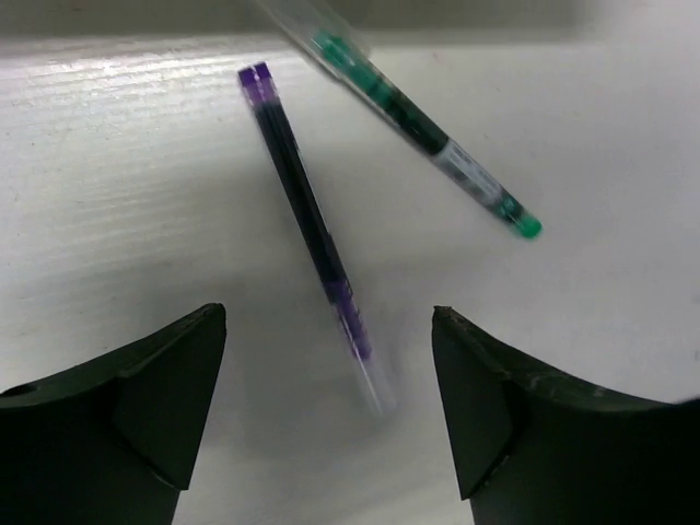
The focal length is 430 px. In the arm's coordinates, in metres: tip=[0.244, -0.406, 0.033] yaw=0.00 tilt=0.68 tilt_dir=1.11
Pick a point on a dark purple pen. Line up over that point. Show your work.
Dark purple pen: pixel (256, 79)
Spot straight below the gripper: (313, 299)
Offset right in the image ≈ -0.018 m
Offset up in the image ≈ 0.077 m
Image right, in the arm's axes = (cos(yaw), sin(yaw)) = (cos(0.00), sin(0.00)) = (1.000, 0.000)
Image up, in the arm's axes = (-sin(yaw), cos(yaw)) = (0.000, 1.000)
Move = offset right * image right + offset up * image up = -0.018 * (1.000, 0.000) + 0.077 * (0.000, 1.000) = (-0.018, 0.077) m
Goal = tip + move = (0.244, -0.406) + (-0.018, 0.077) = (0.226, -0.329) m
Distance to move = sqrt((-0.018)^2 + 0.077^2) = 0.079 m
Already lined up (within 0.02 m)? 0.079 >= 0.02, so no
